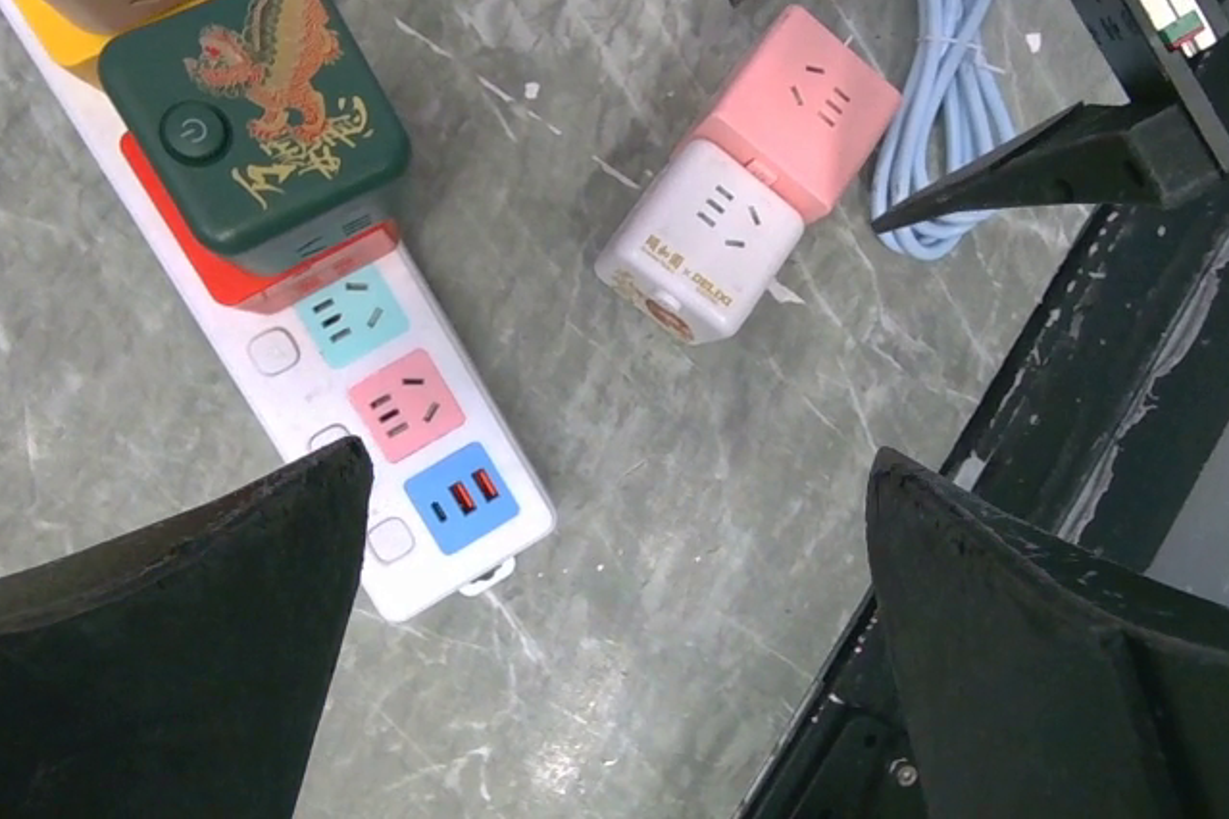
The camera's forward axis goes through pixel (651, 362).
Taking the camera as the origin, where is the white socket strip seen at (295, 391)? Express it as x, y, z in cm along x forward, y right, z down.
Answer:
(31.1, -13.4, 1.1)
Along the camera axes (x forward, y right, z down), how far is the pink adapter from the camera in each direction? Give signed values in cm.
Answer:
(31.2, 5.5, -9.2)
